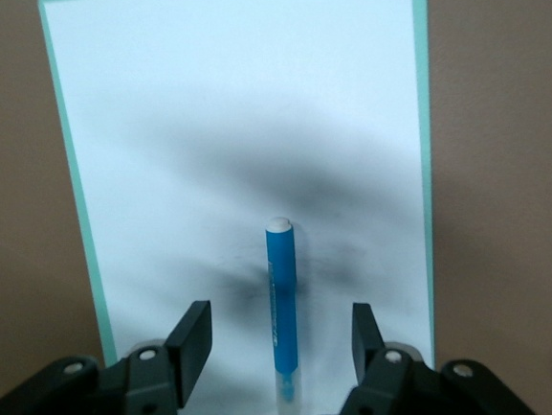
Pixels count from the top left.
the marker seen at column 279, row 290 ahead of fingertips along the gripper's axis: 5.5 centimeters
